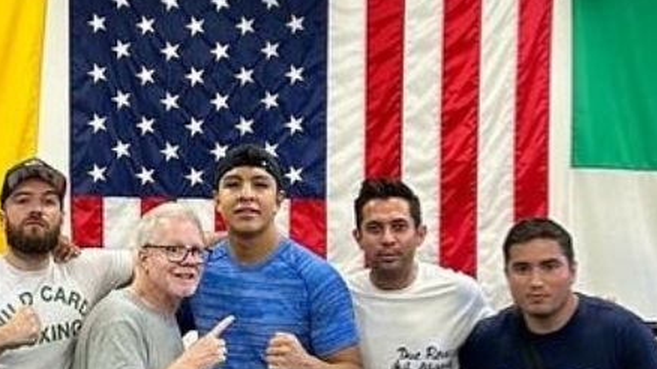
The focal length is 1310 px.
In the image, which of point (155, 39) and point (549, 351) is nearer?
point (549, 351)

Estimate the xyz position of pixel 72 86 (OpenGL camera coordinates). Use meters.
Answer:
(-0.88, 0.34, -4.48)

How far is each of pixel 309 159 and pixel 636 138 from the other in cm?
111

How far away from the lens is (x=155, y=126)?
177 inches

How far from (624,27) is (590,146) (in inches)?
16.6

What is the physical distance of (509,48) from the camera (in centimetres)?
462

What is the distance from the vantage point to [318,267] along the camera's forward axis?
123 inches

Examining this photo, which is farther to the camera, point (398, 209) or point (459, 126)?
point (459, 126)

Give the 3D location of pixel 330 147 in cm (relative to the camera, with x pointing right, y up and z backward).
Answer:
(1, 13, -456)

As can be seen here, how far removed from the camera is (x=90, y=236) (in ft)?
14.6

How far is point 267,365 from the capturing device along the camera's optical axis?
119 inches

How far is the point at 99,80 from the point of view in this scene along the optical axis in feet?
14.7

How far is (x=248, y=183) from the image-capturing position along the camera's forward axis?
307cm

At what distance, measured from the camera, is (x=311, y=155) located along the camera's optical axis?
14.9 ft

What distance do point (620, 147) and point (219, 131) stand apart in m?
1.36

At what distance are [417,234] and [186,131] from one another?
1.46m

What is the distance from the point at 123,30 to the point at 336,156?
0.85 m

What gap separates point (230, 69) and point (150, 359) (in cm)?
182

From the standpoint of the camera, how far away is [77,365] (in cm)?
294

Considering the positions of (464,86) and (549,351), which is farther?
(464,86)

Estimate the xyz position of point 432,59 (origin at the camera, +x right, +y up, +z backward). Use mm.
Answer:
(354, 429, -4607)
